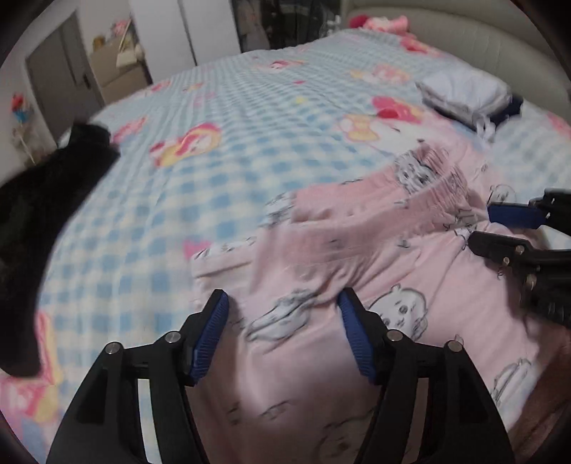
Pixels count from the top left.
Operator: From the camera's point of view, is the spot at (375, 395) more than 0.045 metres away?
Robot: yes
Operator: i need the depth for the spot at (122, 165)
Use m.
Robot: approx. 0.261 metres
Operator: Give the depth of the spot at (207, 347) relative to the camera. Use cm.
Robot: approx. 7.6 centimetres
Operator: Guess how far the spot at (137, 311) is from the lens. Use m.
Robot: approx. 0.114 metres
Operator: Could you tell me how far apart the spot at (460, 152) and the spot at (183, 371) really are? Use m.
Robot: approx. 0.305 metres
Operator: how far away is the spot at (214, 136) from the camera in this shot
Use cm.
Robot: approx. 25.9 centimetres
